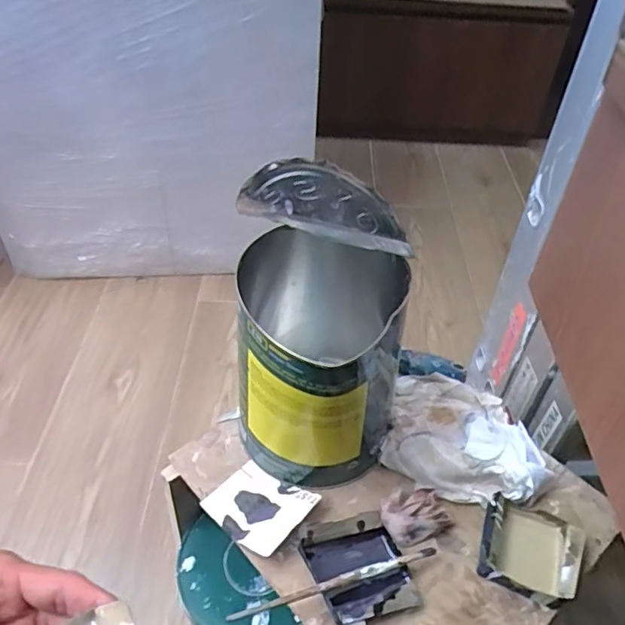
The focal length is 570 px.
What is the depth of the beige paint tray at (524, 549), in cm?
53.0
